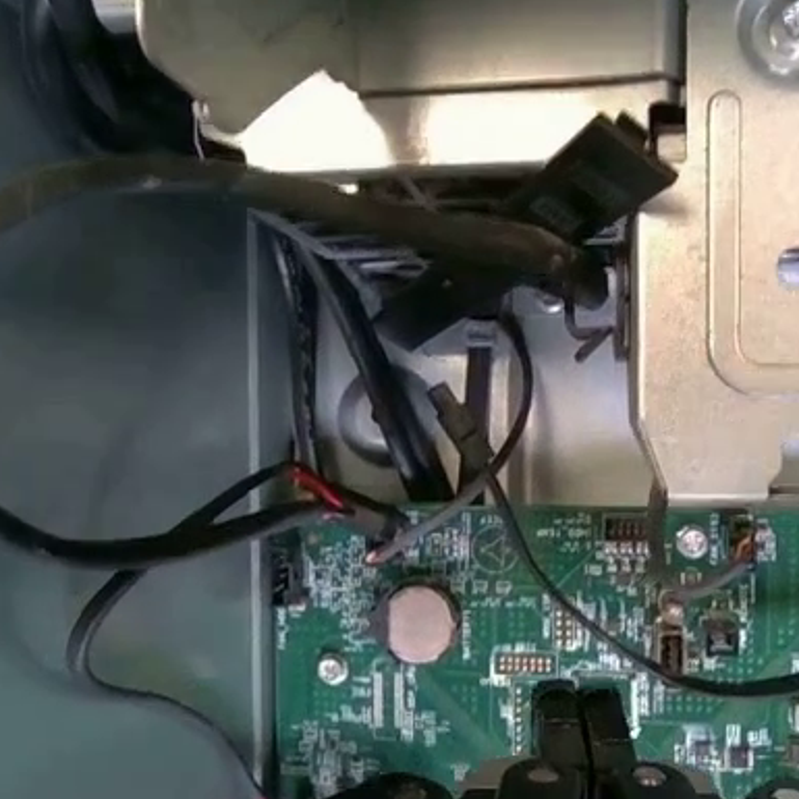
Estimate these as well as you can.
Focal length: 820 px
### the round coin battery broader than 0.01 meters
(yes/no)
yes

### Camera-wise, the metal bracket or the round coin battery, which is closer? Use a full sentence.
Of the metal bracket and the round coin battery, the shallower in depth is the metal bracket.

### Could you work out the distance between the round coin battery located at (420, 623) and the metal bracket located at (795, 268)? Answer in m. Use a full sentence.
The distance of the round coin battery from the metal bracket is about 0.130 meters.

